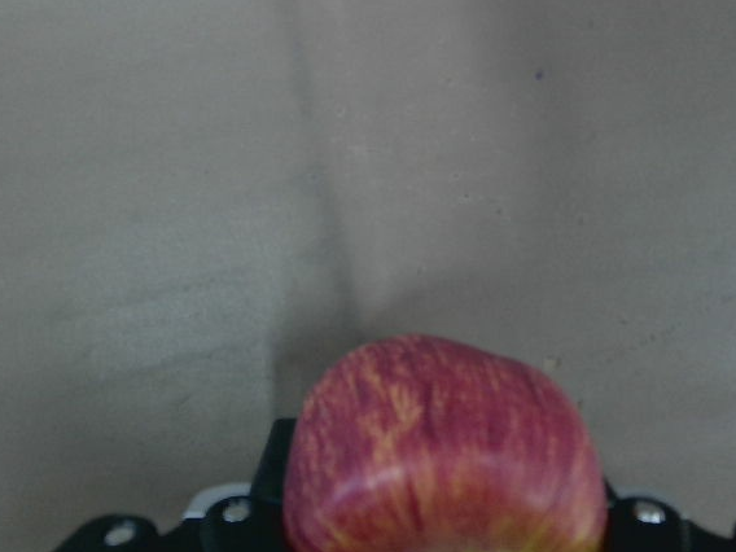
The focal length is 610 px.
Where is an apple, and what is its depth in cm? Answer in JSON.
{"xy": [442, 454], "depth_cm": 9.9}
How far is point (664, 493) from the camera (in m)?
0.170
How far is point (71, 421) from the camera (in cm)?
16.4
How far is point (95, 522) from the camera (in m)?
0.103
